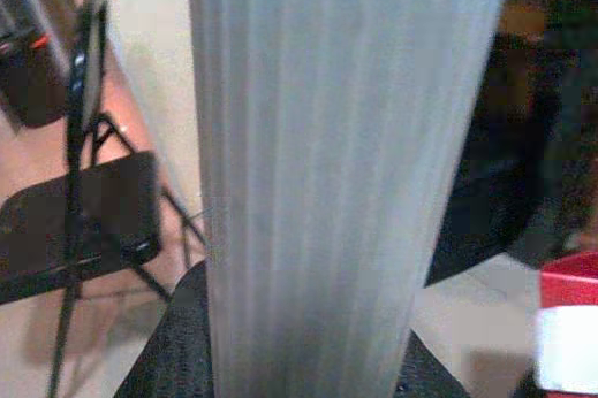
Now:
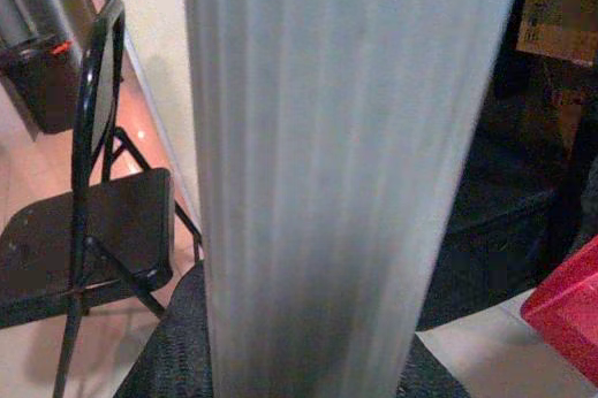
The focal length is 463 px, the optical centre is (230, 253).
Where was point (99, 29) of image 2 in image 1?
[85, 16]
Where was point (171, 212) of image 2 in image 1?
[157, 192]
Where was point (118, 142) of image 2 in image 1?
[104, 127]
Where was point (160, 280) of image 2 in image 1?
[149, 253]
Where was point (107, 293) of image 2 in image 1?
[102, 266]
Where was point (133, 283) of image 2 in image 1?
[124, 255]
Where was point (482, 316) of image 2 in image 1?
[454, 281]
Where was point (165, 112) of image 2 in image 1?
[149, 98]
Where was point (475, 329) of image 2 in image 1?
[448, 293]
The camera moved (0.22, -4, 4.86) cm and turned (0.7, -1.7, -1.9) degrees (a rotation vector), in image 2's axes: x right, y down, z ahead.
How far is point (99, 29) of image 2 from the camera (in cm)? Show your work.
In image 1: (85, 16)
Lens distortion: small
With the camera's turn undone = (85, 16) rotated by (-0.7, 1.7, 1.9) degrees = (108, 21)
Parallax in x = 108 − 99 = 9 px, too small to triangulate
Depth by eye ≈ 67.6 cm
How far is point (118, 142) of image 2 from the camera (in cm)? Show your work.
In image 1: (104, 127)
Lens distortion: small
With the camera's turn undone = (104, 127) rotated by (-0.7, 1.7, 1.9) degrees = (123, 130)
Parallax in y = 130 − 142 = -12 px
Pixels from centre = 130 − 253 = -123 px
Depth = (focal length × move down − pixels from centre × move ahead) / parallax = (463 × (-4) − (-123) × 4.86) / (-12) = (-1852 − (-597.78)) / (-12) = -1254.22 / (-12) = 104.5 cm
